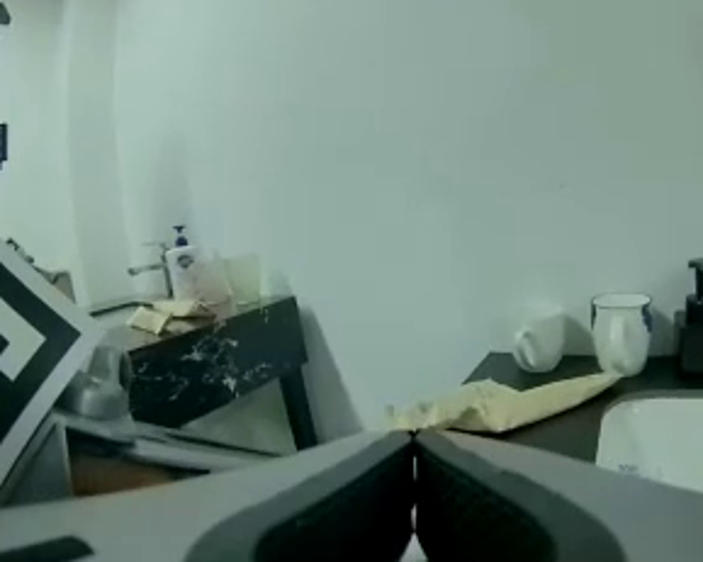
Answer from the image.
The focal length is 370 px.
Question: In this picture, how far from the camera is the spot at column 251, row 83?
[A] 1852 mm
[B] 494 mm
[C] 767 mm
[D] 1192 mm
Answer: [C]

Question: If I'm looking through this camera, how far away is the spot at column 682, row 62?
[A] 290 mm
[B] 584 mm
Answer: [A]

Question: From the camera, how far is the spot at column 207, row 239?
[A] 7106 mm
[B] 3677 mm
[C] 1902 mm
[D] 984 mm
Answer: [D]

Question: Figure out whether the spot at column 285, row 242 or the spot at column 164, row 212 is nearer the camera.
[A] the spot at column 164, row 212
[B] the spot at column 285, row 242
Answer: [B]

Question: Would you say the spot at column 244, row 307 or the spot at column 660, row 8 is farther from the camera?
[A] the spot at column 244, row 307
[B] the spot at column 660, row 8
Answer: [A]

